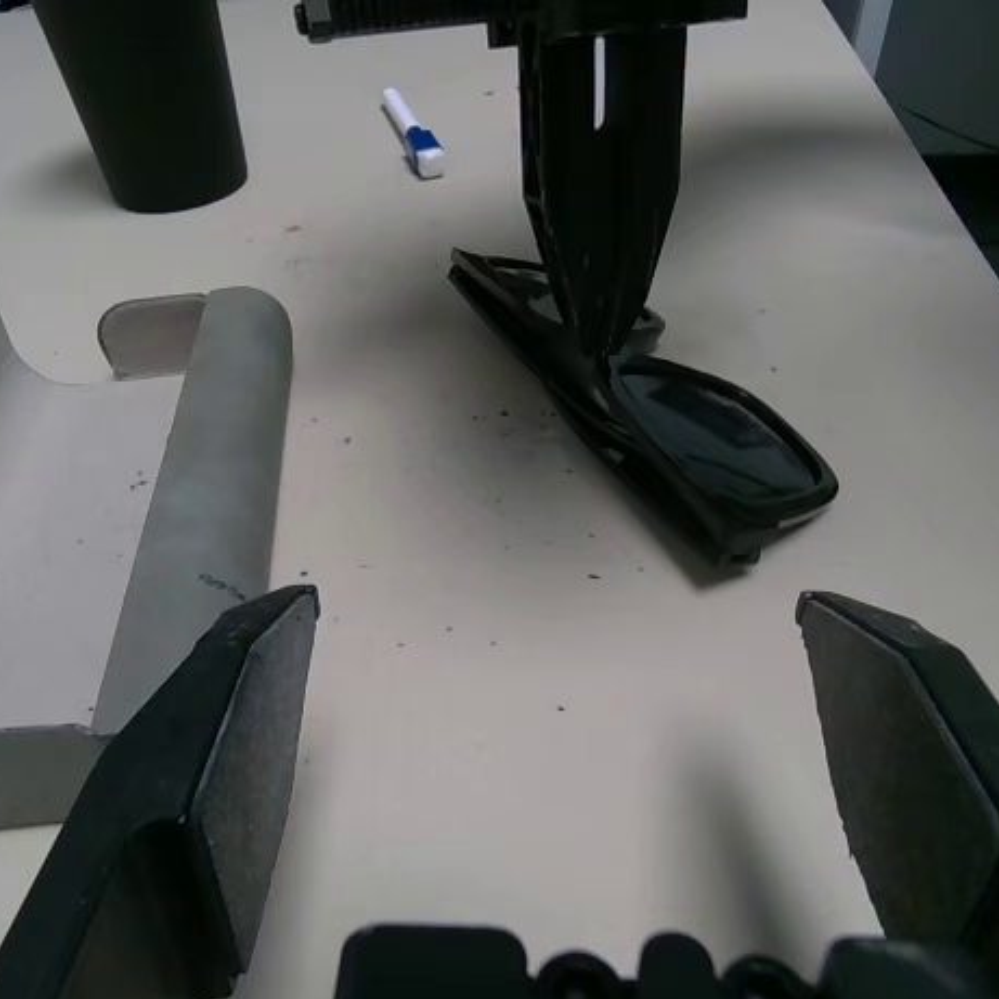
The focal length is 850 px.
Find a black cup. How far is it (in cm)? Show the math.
Position in the image: (146, 66)
Edge pixels: (78, 111), (230, 83)
Size in pixels = sqrt((230 - 78)**2 + (111 - 83)**2) = 155 px
Physical size ~ 6.2 cm
Depth = focal length * physical size / size in pixels = 850 * 6.2 / 155 = 34.0 cm
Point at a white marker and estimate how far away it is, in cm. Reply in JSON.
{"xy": [423, 150], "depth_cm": 36.6}
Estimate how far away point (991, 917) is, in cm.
7.5
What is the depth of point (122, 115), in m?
0.339
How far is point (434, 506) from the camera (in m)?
0.215
